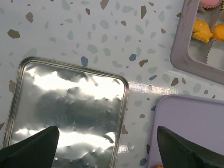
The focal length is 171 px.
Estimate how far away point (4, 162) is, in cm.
7.5
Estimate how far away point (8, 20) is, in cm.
27.8
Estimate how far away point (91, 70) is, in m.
0.302
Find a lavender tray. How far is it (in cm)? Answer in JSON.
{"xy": [210, 126], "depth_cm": 34.3}
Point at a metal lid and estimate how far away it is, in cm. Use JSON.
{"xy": [67, 113], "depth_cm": 29.4}
